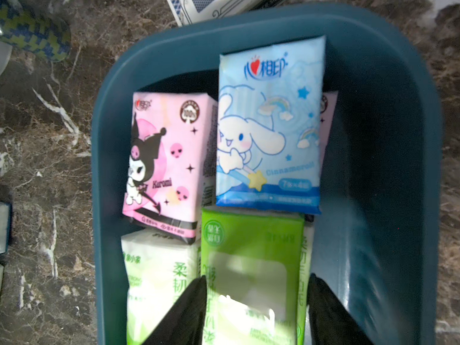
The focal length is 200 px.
To reach the pink cartoon pack at pixel <171, 172>, the hand has to go left.
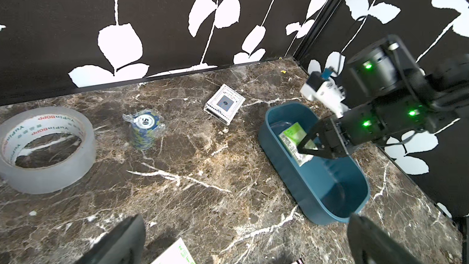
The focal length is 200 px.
To reach the grey square, the hand has to go left.
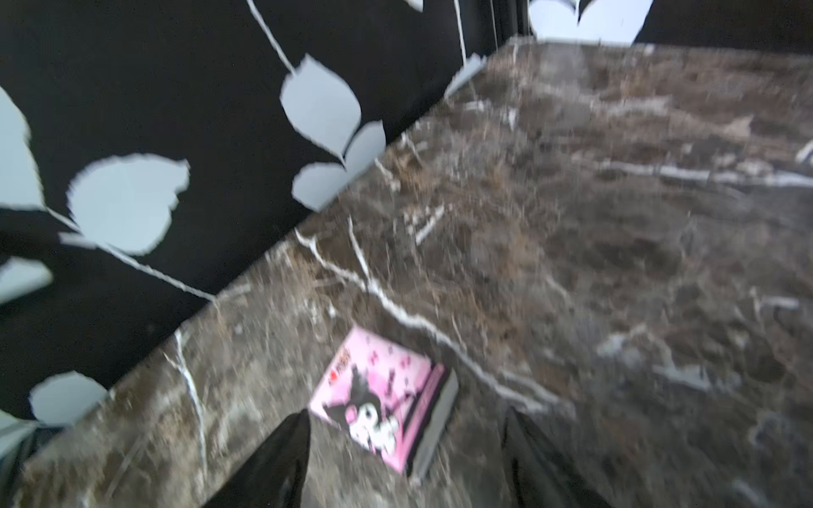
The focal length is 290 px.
To reach the pink cartoon pack, the hand has to go left.
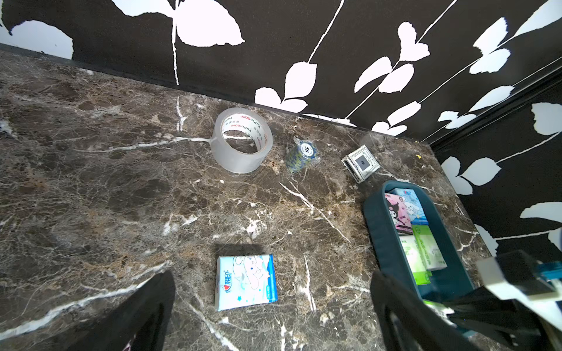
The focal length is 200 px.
To reach the box at pixel <246, 285>, the hand has to go left.
